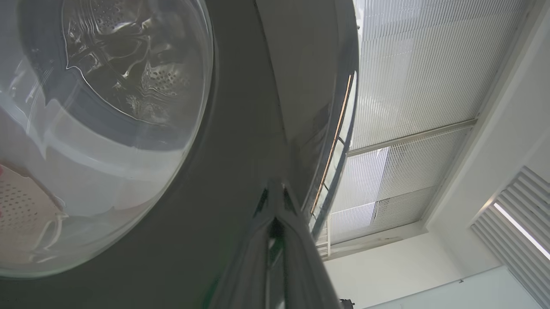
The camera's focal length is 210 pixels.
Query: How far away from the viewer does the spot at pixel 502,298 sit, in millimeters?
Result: 1082 millimeters.
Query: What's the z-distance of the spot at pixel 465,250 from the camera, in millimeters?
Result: The spot at pixel 465,250 sits about 2144 millimeters away.
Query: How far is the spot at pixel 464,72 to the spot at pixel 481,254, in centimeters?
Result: Close to 177.9 centimeters.
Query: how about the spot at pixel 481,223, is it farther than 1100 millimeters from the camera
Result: Yep.
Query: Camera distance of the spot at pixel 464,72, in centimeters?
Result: 151.5 centimeters or so.
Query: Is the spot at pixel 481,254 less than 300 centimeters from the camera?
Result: Yep.
